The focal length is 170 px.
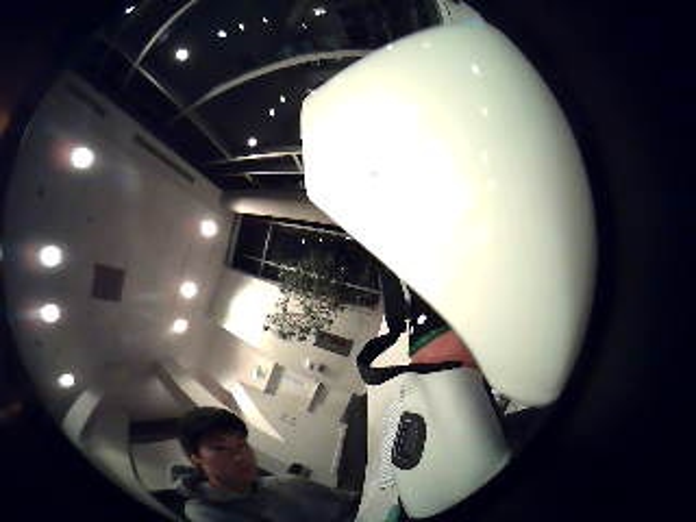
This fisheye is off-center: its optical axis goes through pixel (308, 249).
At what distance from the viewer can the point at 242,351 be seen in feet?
11.18

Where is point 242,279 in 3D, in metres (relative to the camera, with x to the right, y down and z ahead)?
(-1.605, 0.725, 3.878)

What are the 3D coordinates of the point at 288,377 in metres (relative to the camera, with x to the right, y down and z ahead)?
(-0.439, 2.712, 2.998)

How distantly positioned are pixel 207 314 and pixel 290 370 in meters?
2.52

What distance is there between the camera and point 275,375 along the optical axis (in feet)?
10.09

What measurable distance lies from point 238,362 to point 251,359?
0.40 m

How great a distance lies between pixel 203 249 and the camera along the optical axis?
3415 millimetres

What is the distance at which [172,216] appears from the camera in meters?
2.53

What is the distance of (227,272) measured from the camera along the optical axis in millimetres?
4038

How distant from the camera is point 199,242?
3.25m

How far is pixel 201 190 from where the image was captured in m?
2.98

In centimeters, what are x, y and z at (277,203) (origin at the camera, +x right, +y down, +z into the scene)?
(-58.5, -86.1, 303.5)

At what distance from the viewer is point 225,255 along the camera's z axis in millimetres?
4128

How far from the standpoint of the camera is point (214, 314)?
3762 mm
